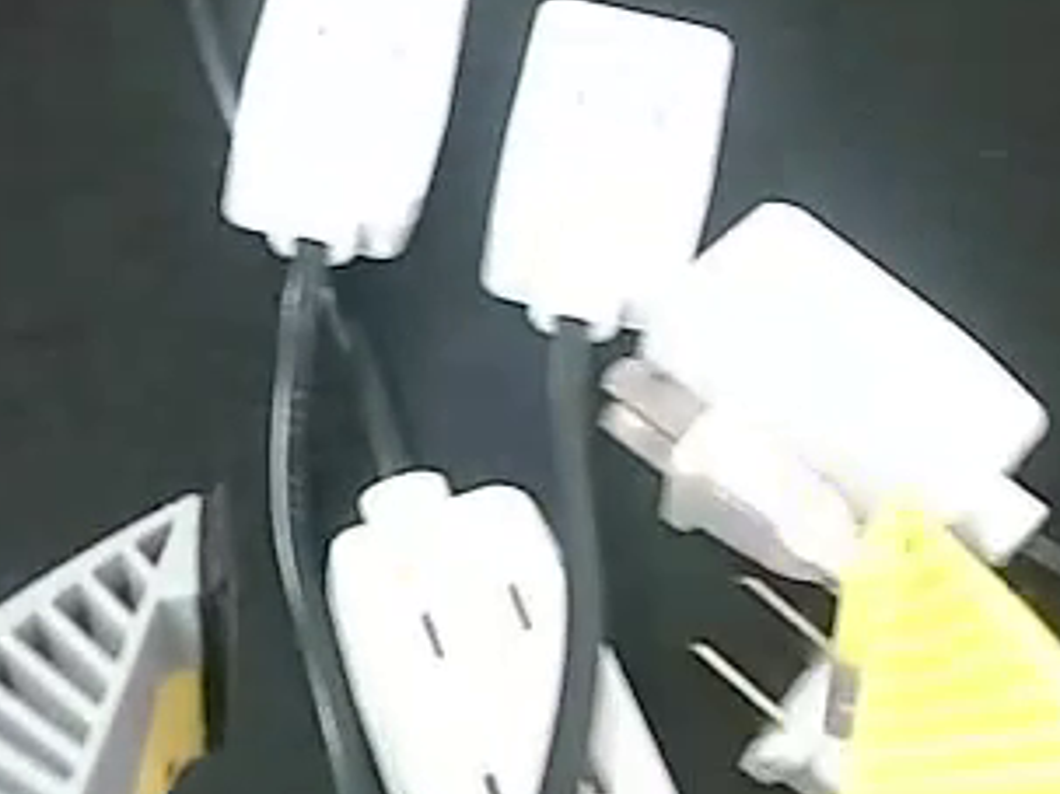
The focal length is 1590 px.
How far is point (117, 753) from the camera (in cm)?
10.1
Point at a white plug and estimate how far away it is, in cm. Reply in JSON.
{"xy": [355, 50], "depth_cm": 24.2}
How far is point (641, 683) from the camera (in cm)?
21.8
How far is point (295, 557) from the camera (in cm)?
21.8
